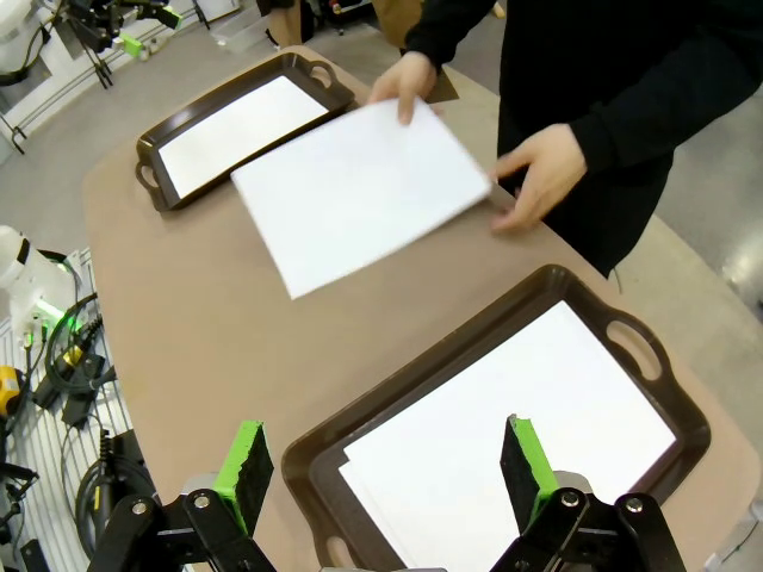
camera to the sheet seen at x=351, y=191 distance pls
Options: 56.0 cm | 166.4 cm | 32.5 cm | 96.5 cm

56.0 cm

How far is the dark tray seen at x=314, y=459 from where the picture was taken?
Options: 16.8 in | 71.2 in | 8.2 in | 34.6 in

16.8 in

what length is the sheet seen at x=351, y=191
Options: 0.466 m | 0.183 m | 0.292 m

0.292 m

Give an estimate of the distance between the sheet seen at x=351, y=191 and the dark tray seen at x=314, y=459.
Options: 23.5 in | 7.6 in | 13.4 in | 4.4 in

13.4 in

